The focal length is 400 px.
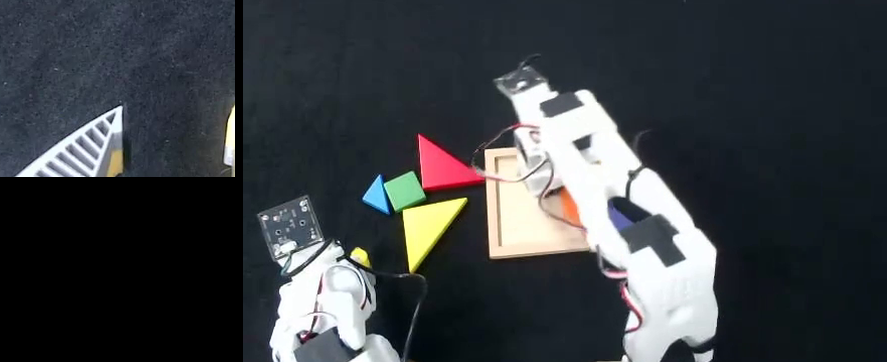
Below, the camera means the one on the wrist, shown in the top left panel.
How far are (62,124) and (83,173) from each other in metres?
0.051

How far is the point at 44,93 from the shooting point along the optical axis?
156 mm

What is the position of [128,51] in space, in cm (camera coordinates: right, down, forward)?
(0.4, -1.4, 15.3)

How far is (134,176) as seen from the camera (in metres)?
0.146

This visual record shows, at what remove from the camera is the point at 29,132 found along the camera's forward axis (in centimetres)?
15.4

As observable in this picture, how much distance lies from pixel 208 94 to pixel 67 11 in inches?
2.50

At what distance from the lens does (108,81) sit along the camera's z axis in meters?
0.152

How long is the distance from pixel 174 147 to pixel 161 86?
0.022 metres

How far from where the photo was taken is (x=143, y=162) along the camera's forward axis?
0.146 metres

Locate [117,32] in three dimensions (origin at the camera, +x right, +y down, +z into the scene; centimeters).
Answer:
(0.0, -2.2, 15.5)

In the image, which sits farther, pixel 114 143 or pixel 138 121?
pixel 138 121

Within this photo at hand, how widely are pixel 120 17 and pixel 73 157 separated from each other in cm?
6.7

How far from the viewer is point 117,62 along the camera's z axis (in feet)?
0.502

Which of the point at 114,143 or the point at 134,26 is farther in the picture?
the point at 134,26

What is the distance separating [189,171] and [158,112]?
2.3 cm

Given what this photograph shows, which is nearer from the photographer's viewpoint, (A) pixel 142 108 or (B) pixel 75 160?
(B) pixel 75 160

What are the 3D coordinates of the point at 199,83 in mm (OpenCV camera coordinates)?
(30, -2, 147)

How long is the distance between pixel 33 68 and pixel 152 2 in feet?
0.172

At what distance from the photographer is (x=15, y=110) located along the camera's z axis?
0.513ft

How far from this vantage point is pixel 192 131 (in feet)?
0.476

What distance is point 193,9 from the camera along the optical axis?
0.497ft
